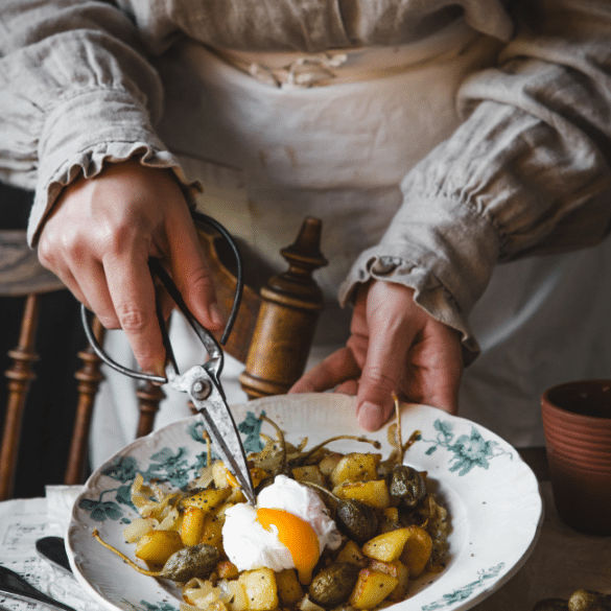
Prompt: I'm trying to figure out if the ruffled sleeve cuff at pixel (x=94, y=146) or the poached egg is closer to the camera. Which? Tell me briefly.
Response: The poached egg, I think.

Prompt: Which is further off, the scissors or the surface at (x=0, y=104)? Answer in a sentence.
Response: The surface at (x=0, y=104) is more distant.

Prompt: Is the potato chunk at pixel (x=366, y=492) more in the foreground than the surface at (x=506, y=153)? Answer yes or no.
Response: yes

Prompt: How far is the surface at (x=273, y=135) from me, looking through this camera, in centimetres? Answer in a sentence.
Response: It's roughly 82.4 centimetres from the lens.

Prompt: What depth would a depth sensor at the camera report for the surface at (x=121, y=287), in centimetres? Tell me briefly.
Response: Looks like 58.2 centimetres.

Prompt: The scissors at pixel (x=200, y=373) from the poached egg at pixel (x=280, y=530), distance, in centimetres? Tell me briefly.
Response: Straight line: 9.6 centimetres.

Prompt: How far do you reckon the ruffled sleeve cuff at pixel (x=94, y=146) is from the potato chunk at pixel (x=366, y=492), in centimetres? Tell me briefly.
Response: Just about 26.5 centimetres.

